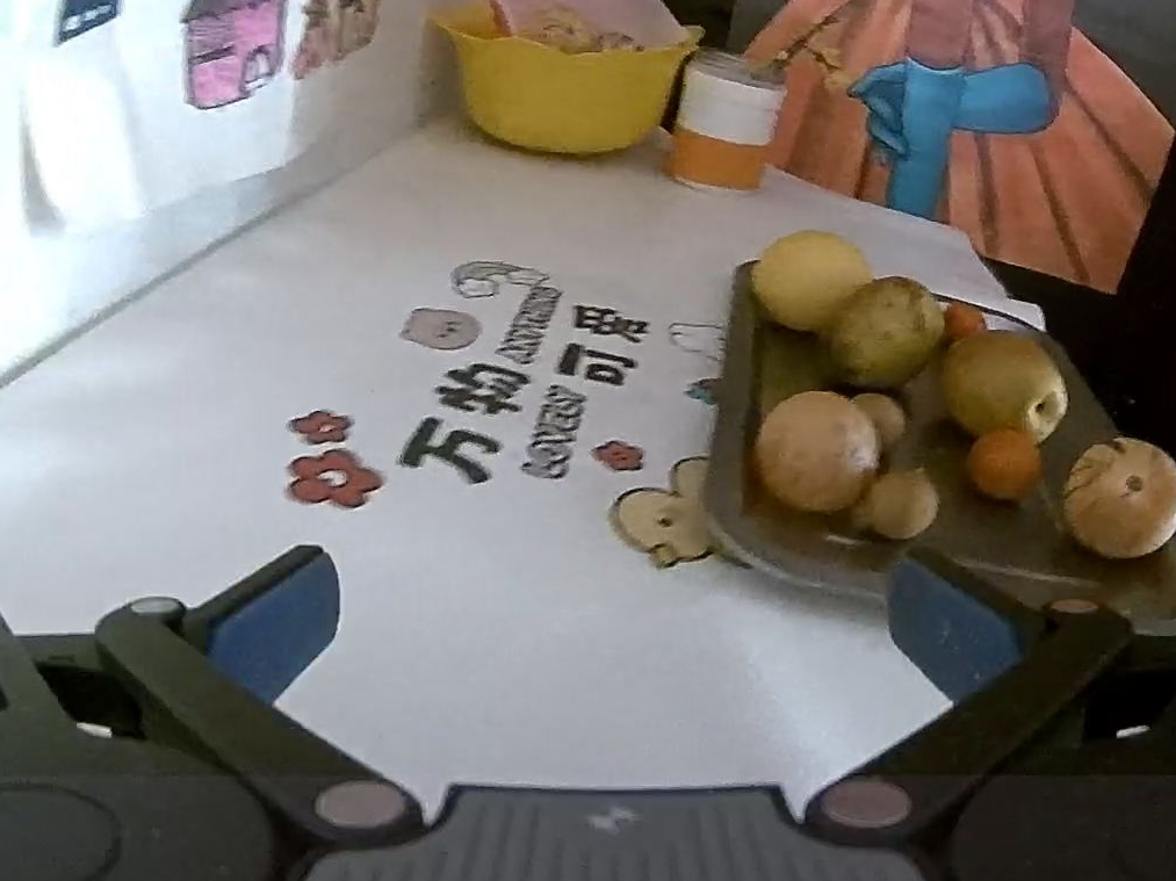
After a horizontal flip of the image, would the yellow-green apple sit on the right side of the yellow lemon?
A: no
B: yes
A
If an object at the centre and the green pear were listed from left to right, would the green pear be listed after or before the centre object?
A: before
B: after
B
If I crop a thin strip at a time from the left side, which of the yellow-green apple or the yellow lemon stays in the picture longer?
A: the yellow lemon
B: the yellow-green apple
B
If a pan meant to centre the green pear went the right way but far too far, which edge of the view would the green pear drift toward, right or left?
A: right
B: left
B
